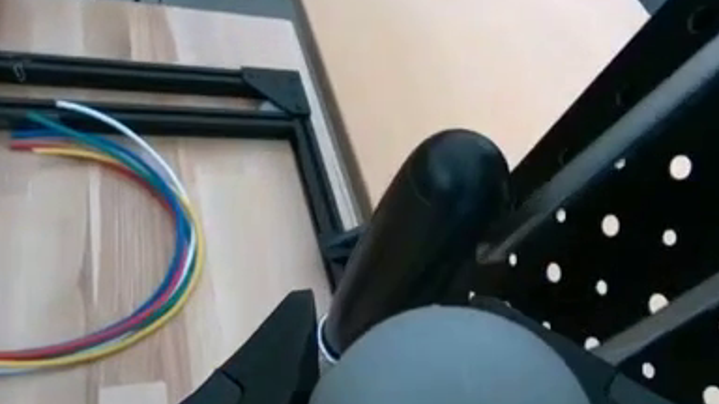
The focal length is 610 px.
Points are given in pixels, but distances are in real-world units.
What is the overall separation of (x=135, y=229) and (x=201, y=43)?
24.1 cm

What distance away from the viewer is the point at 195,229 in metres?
0.479

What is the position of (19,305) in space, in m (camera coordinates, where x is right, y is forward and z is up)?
(-0.232, 0.403, -0.071)

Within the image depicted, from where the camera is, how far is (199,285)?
46.0 cm

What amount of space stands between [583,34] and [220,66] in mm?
631

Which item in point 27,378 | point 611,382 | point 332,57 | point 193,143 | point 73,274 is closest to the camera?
point 611,382

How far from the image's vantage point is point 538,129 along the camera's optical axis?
76.5 centimetres

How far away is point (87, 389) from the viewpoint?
386 mm

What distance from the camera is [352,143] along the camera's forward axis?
62.7cm

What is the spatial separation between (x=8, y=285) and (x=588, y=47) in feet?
2.832

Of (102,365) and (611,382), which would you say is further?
(102,365)

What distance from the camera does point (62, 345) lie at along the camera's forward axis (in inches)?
15.43

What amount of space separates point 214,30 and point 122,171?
0.218m

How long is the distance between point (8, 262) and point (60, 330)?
0.065 m

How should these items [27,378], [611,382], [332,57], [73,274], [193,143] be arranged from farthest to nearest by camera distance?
[332,57]
[193,143]
[73,274]
[27,378]
[611,382]

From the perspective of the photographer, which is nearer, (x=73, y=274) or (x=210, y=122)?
(x=73, y=274)

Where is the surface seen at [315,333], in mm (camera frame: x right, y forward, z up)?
(-6, 86, -19)

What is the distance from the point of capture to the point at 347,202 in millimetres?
555

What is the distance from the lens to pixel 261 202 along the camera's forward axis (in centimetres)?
53.0

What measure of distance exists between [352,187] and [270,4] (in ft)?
5.393

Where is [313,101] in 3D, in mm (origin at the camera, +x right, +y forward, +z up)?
(-47, 614, 100)

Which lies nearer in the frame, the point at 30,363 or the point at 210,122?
the point at 30,363

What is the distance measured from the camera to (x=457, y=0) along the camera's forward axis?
0.900m
